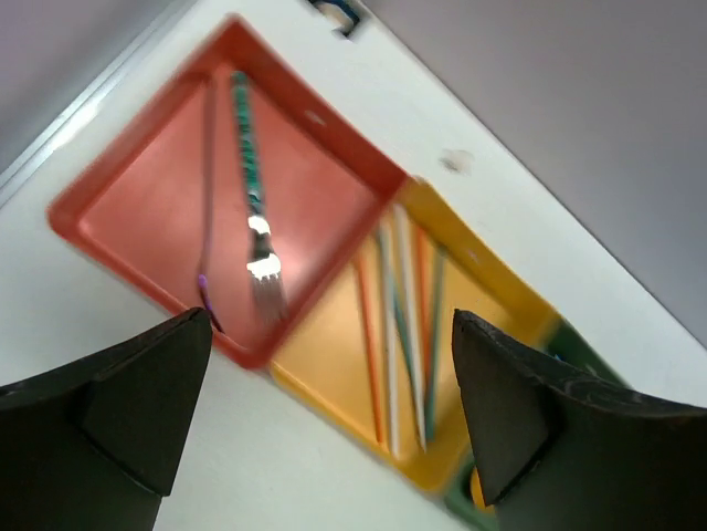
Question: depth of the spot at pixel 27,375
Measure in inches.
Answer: 12.8

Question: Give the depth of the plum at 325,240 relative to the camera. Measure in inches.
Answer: Not found.

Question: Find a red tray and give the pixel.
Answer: 122,210

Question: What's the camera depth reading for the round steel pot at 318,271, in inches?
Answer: Not found.

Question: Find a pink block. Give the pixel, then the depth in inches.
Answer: No pink block in this image.

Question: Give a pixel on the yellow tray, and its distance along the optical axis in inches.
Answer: 331,354, 15.5 inches

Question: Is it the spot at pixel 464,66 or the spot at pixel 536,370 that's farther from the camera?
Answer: spot at pixel 464,66

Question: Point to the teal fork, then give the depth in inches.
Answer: 252,189, 14.7 inches

